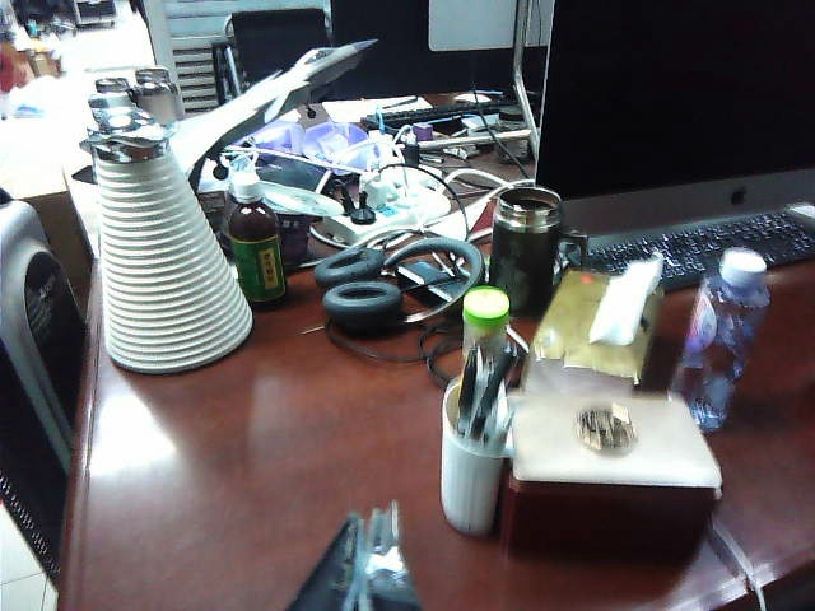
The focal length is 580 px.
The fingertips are 33.9 centimetres off the table.
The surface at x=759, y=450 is 0.0 centimetres above the table.
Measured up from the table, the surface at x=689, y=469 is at 9.0 centimetres.
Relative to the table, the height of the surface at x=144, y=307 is 7.9 centimetres.
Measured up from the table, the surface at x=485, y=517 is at 3.1 centimetres.
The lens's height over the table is 42.3 centimetres.
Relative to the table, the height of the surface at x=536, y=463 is 8.9 centimetres.
